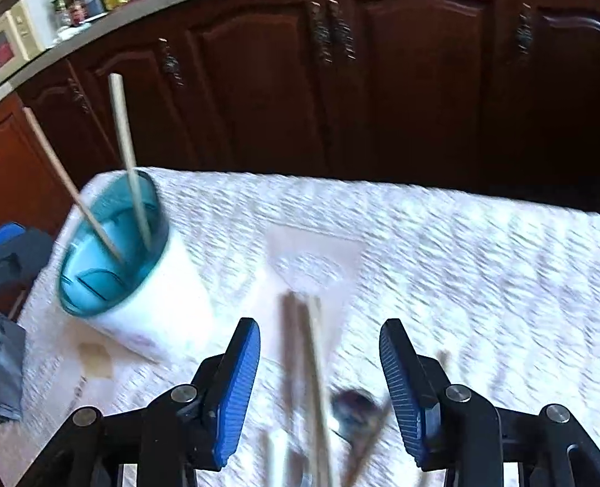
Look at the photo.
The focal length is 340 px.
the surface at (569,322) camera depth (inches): 9
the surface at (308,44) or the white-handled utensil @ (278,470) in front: white-handled utensil @ (278,470)
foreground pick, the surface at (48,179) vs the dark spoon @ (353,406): dark spoon @ (353,406)
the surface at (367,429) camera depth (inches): 9
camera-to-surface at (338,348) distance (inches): 11
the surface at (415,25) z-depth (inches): 22
